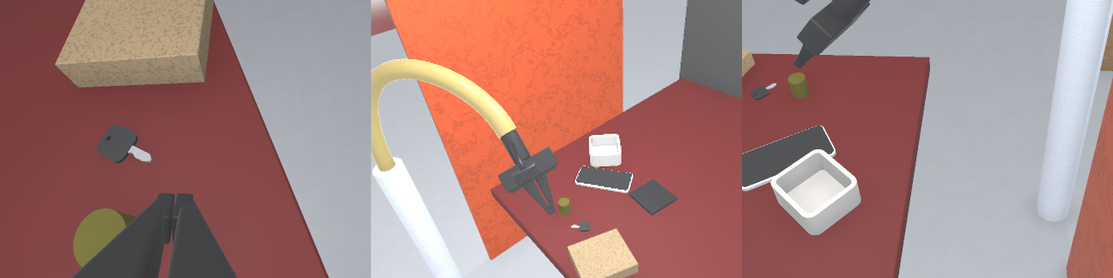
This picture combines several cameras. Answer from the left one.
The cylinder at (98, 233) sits 0.11 m from the camera.
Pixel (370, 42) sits 0.95 m from the camera.
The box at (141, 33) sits 0.18 m from the camera.
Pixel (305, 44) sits 1.02 m from the camera.
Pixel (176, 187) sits 0.15 m from the camera.
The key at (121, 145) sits 0.17 m from the camera.
